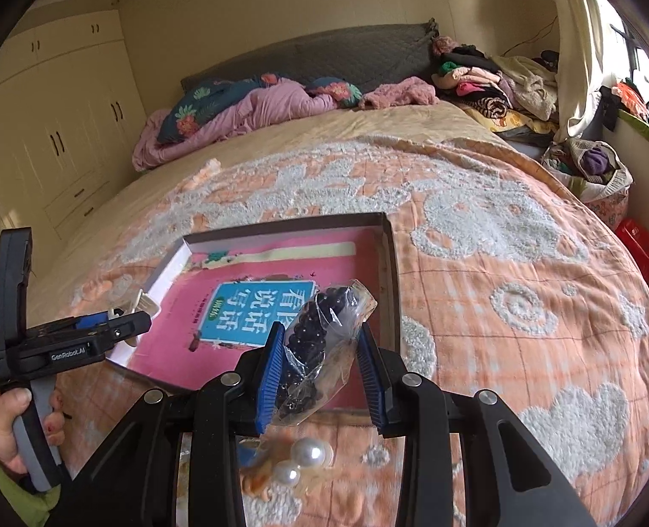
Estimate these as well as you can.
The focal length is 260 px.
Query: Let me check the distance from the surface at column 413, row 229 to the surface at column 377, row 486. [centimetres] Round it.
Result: approx. 29 cm
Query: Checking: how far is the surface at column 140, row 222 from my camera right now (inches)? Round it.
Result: approx. 23 in
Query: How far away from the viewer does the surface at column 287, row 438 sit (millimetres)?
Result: approx. 164 mm
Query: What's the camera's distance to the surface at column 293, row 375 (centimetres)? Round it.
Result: approx. 12 cm
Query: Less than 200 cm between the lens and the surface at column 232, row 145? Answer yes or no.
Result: yes
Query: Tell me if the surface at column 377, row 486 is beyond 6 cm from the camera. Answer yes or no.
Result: yes
